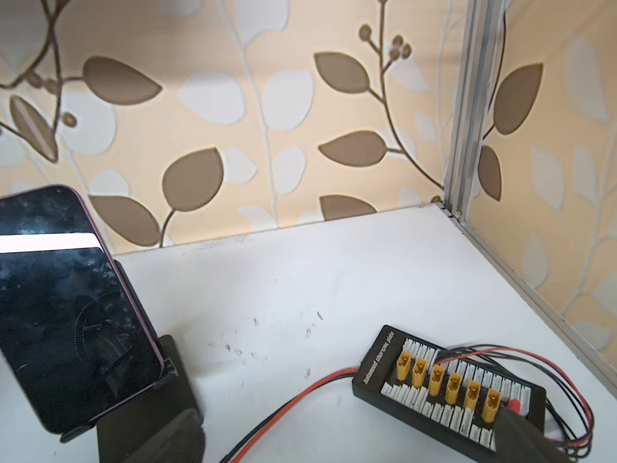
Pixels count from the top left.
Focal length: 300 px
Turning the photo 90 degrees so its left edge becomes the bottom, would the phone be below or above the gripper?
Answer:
below
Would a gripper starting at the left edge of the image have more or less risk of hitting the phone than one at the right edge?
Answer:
more
